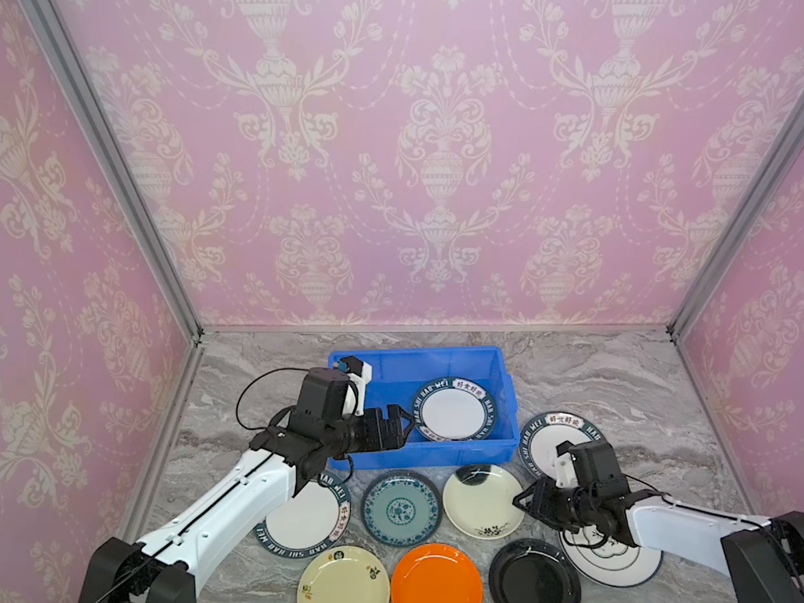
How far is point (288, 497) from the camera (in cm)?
59.3
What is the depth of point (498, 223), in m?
1.04
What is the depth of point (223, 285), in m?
1.18
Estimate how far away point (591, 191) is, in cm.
98.4
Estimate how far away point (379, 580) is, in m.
0.85
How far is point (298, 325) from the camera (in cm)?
127.2
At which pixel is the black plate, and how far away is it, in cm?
(535, 583), 104.9 cm
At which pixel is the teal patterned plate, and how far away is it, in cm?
(398, 509), 94.0 cm
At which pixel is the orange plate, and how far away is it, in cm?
(437, 590), 83.0 cm
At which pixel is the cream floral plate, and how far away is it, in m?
(341, 593), 0.840 m
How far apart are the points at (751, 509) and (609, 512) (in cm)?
49.6
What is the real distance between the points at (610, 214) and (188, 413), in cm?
98.3
